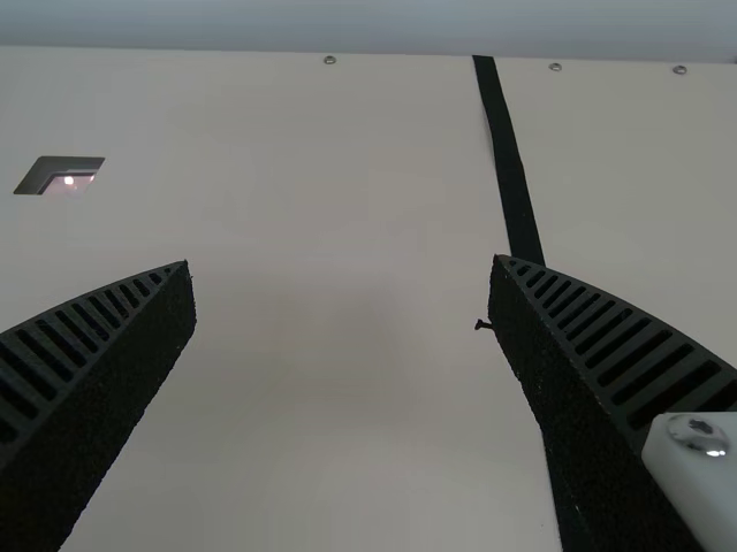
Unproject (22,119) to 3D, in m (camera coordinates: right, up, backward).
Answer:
(-0.344, 0.155, -0.443)

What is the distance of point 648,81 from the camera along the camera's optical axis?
484mm

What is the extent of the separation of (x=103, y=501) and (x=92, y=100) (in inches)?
15.86

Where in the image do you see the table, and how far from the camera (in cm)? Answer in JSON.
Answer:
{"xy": [334, 196], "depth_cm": 37.6}

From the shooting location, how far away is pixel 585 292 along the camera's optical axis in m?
0.095

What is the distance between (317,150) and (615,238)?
0.858 feet

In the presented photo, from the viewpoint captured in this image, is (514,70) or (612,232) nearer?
(612,232)

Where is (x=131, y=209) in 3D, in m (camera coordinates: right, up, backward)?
(-0.194, 0.054, -0.367)

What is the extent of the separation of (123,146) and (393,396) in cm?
34.1

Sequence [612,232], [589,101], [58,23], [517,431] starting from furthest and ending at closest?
[58,23], [589,101], [612,232], [517,431]

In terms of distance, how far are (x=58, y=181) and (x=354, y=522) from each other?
0.372m

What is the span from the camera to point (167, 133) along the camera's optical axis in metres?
0.428

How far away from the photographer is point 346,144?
41.6cm

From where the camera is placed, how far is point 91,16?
0.544 m

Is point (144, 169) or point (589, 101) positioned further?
point (589, 101)

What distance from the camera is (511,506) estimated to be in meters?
0.238

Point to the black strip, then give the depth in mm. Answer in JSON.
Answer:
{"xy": [509, 161], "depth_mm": 402}

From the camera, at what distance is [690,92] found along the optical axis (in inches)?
18.63

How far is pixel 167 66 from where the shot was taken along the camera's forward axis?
50.4 centimetres
